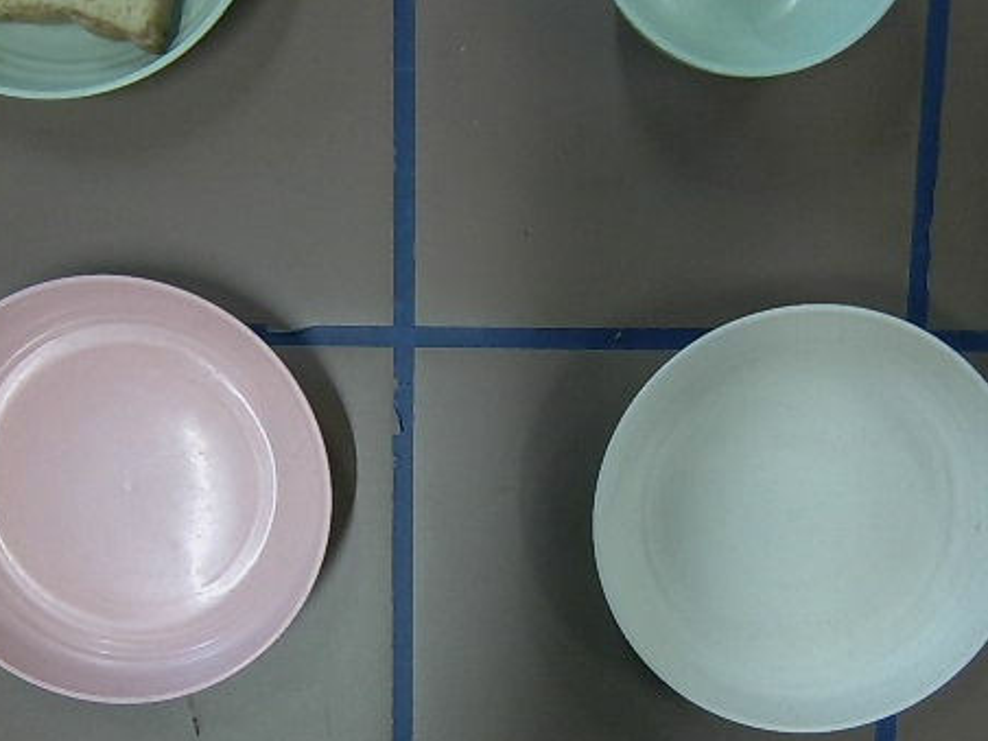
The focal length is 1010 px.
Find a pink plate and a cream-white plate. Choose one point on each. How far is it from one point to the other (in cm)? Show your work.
Pink plate: pixel (112, 473), depth ≈ 49.5 cm
Cream-white plate: pixel (812, 490), depth ≈ 48.8 cm
Gap in the image plane ≈ 34.0 cm
Depth gap = 49.5 − 48.8 = 0.7 cm
Straight-line distance = √(gap in the image plane² + depth gap²) = √(34.0² + 0.7²) = 34.0 cm
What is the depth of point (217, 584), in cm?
50.2
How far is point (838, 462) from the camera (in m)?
0.49
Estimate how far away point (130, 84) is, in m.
0.47
